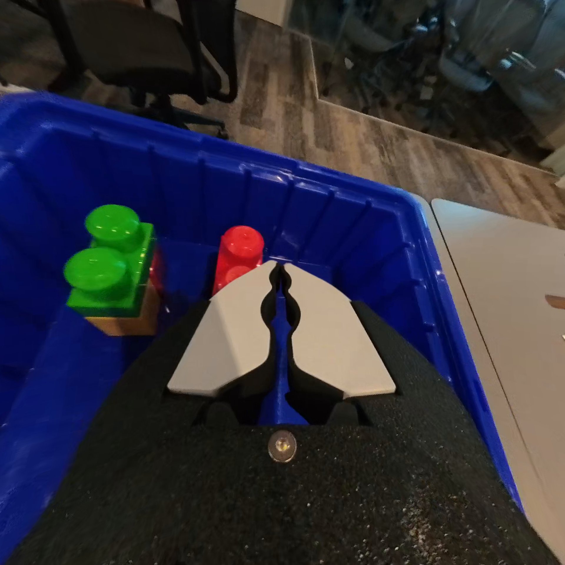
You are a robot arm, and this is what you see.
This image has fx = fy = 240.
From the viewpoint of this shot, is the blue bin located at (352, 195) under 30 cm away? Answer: Yes
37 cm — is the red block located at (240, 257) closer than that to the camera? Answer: Yes
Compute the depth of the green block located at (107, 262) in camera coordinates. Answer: 12.5 cm
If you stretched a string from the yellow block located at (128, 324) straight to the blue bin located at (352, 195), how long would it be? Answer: 18.5 cm
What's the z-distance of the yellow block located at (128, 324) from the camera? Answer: 15.8 cm
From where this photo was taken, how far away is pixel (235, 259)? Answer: 15.5 cm
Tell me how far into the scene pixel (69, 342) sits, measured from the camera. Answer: 17.0 cm
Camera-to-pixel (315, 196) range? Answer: 18.1 cm
